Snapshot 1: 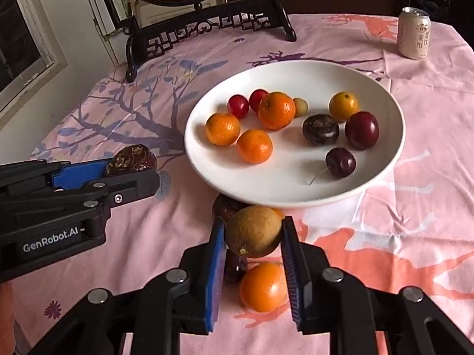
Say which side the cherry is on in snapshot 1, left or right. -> right
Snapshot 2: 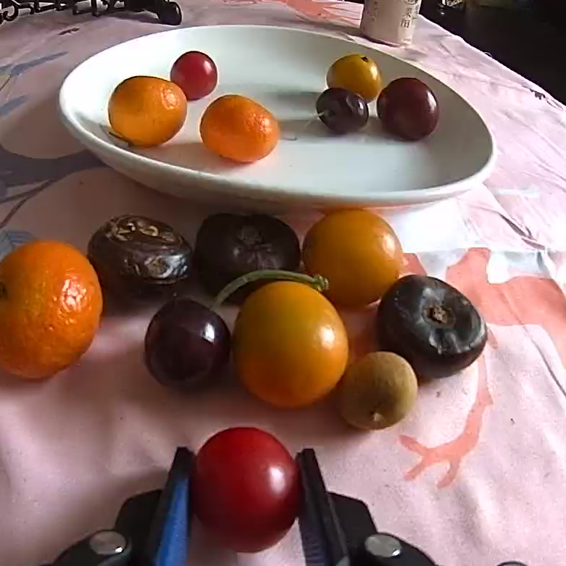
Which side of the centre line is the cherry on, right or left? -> left
